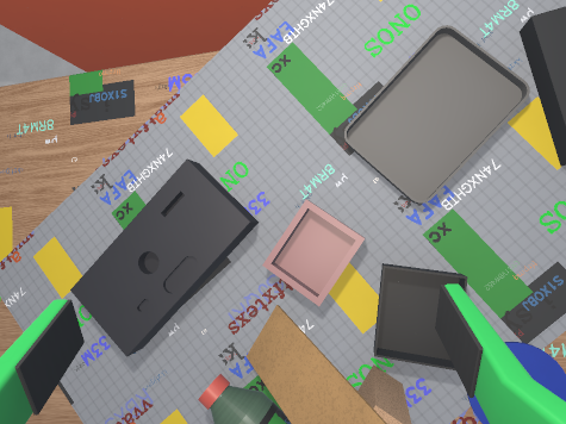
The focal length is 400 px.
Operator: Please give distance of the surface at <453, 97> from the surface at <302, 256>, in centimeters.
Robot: 21.5
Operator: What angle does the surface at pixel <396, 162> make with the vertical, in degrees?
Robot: 90
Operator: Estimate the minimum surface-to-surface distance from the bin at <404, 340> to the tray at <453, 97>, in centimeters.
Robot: 6.1
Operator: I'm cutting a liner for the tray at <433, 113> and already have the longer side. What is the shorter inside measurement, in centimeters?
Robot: 10.2
